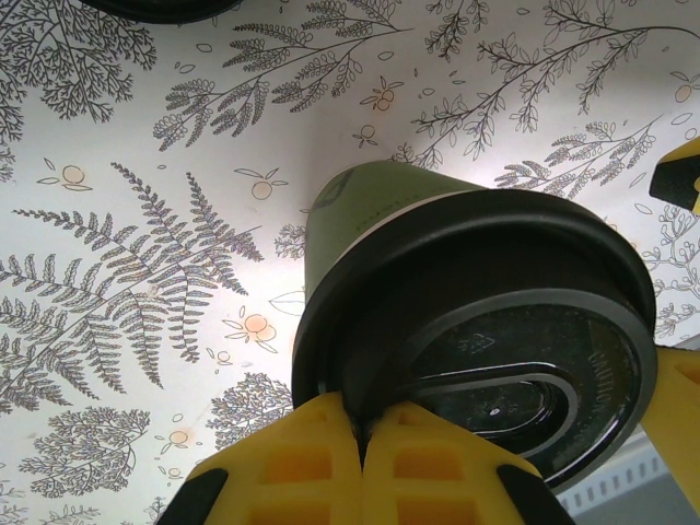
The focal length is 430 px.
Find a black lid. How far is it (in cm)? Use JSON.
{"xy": [494, 308], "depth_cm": 7.4}
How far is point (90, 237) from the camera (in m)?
0.178
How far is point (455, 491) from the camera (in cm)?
5.8
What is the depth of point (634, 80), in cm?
19.9
